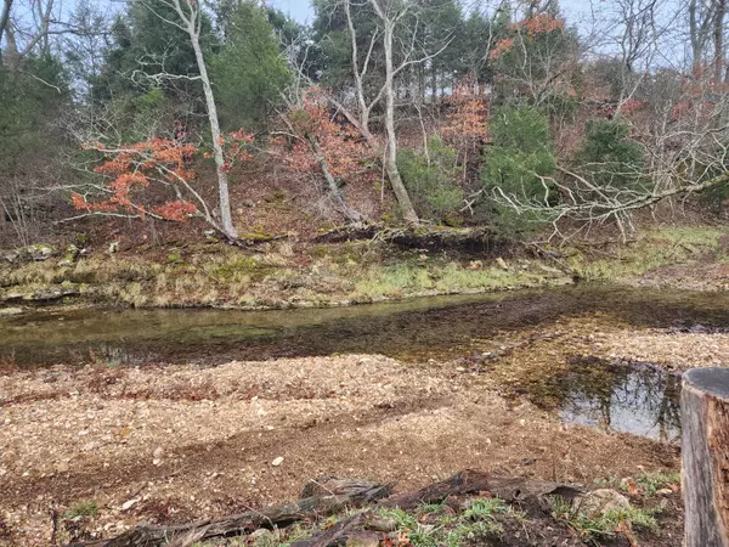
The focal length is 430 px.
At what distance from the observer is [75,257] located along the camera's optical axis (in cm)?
1730

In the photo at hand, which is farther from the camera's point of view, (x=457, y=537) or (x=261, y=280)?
(x=261, y=280)

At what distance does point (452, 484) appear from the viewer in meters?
3.82

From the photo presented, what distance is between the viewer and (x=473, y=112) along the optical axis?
21.2m

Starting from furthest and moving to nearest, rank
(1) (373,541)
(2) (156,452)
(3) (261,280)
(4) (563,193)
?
(4) (563,193) > (3) (261,280) > (2) (156,452) > (1) (373,541)

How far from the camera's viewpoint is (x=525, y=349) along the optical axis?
9547 millimetres

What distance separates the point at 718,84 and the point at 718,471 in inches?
506

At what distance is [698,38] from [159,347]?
39.2 ft

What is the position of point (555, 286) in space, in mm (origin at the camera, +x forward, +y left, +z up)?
(16688, -7436, -496)

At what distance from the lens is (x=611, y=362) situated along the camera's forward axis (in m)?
8.52

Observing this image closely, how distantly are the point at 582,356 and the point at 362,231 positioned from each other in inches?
451

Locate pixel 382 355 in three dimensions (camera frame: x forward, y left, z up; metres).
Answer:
(9.45, -0.39, -1.81)

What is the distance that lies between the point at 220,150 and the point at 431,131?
12.0 metres

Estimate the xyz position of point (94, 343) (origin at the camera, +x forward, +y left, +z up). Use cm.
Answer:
(1137, 716, -185)

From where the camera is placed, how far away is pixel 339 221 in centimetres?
1994

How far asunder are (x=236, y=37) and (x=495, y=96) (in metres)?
13.7

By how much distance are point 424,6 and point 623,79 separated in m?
11.6

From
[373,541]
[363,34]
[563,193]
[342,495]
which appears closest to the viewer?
[373,541]

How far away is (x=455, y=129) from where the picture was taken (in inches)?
828

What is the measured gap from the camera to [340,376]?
7.86 meters

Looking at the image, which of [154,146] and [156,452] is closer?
[156,452]

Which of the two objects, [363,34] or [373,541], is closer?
[373,541]

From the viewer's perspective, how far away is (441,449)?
5527 millimetres
